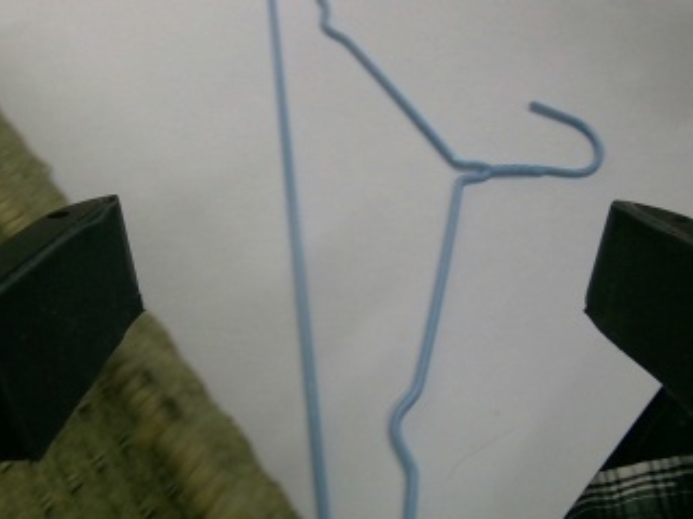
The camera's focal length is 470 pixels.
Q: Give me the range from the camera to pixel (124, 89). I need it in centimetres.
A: Its depth is about 28.7 cm.
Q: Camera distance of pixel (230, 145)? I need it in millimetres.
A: Its depth is about 274 mm.
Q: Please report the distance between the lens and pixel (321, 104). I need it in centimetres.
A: 29.7 cm.
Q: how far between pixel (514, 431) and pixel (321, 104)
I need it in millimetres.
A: Best guess: 215 mm.
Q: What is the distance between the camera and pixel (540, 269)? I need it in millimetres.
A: It's 255 mm away.
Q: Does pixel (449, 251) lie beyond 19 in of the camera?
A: Nope.
